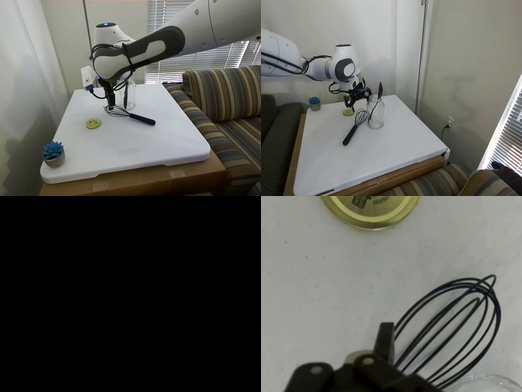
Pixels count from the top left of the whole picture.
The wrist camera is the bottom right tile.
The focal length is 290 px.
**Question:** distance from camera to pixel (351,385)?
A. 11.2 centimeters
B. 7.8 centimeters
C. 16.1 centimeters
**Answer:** A. 11.2 centimeters

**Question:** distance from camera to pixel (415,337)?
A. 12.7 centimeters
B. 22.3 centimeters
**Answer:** B. 22.3 centimeters

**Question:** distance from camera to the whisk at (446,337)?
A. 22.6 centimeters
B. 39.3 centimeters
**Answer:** A. 22.6 centimeters

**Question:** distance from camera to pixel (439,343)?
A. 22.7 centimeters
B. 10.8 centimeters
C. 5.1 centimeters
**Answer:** A. 22.7 centimeters

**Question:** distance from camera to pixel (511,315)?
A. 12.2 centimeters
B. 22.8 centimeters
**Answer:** B. 22.8 centimeters

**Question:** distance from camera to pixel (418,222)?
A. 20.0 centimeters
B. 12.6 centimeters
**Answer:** A. 20.0 centimeters

